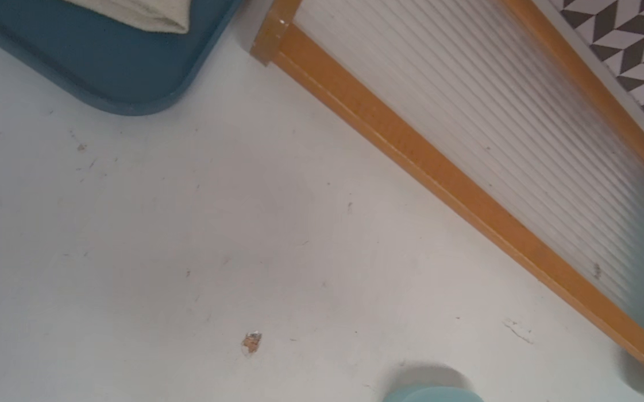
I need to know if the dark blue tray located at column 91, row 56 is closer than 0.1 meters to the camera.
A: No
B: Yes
A

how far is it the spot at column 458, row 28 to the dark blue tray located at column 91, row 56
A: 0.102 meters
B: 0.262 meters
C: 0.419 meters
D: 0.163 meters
B

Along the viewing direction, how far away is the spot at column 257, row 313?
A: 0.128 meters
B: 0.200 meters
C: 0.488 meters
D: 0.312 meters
B

